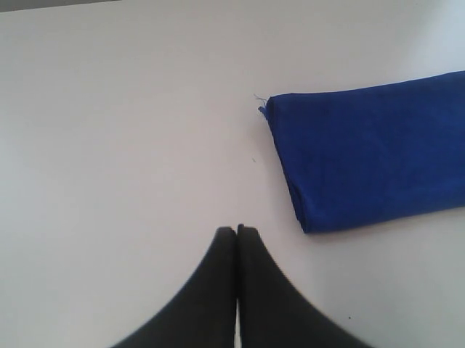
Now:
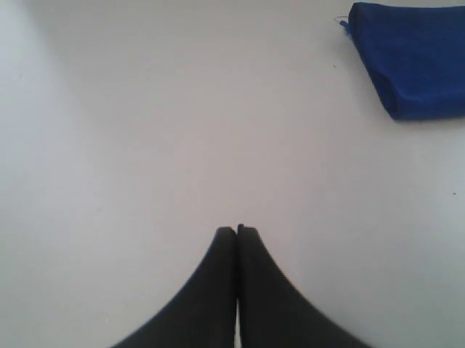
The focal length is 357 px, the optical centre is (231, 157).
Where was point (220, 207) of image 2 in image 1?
out of view
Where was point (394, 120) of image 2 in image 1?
[304, 232]
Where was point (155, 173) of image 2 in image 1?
[89, 320]
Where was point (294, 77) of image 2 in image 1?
[218, 176]
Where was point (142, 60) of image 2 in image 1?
[61, 154]
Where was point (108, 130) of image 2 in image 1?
[34, 263]
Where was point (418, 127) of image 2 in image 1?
[324, 240]
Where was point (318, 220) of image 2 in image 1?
out of view
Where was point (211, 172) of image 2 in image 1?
[143, 312]
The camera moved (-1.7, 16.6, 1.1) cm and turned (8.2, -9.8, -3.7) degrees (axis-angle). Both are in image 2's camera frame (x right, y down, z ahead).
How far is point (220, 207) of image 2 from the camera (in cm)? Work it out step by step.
Match in image 1: out of view, so can't triangulate
Depth by eye: about 26.8 cm
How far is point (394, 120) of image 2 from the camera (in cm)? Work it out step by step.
Match in image 1: (304, 232)
Lens distortion: small
Without the rotation = (304, 232) rotated by (-8.2, 9.8, 3.7) degrees = (368, 300)
Disparity in y = 300 - 120 = 180 px
Pixels from centre = 300 - 157 = 143 px
Depth = (focal length * move down - pixels from centre * move ahead) / disparity = (357 * 16.6 - 143 * 1.1) / 180 = (5926.2 - 157.3) / 180 = 5768.9 / 180 = 32.0 cm
